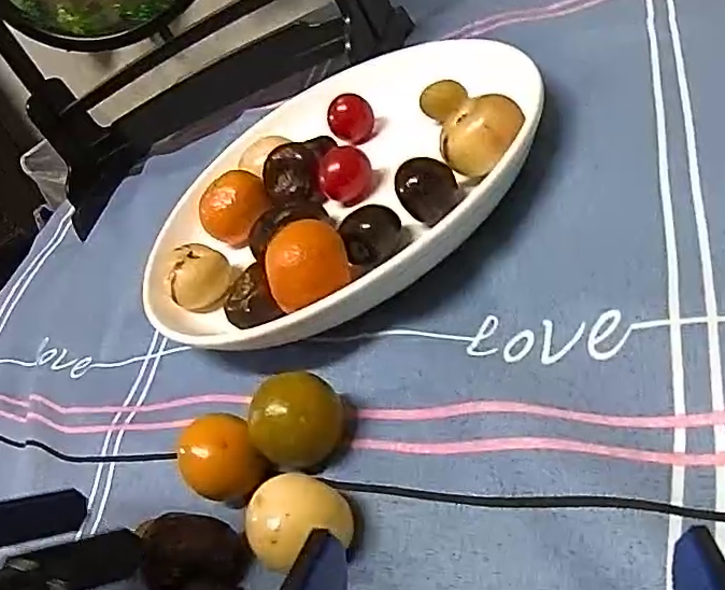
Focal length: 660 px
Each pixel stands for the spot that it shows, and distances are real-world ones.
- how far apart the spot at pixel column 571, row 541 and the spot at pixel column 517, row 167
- 17.3cm
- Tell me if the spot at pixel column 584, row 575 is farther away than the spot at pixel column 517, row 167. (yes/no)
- no
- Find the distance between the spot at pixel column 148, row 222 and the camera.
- 53.9cm
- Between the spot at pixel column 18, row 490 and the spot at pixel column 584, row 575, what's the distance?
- 36.7cm
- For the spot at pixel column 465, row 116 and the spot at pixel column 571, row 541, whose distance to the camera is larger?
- the spot at pixel column 465, row 116
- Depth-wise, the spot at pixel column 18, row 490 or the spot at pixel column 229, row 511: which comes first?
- the spot at pixel column 229, row 511
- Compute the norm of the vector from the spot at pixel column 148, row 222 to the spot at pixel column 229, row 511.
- 32.9cm
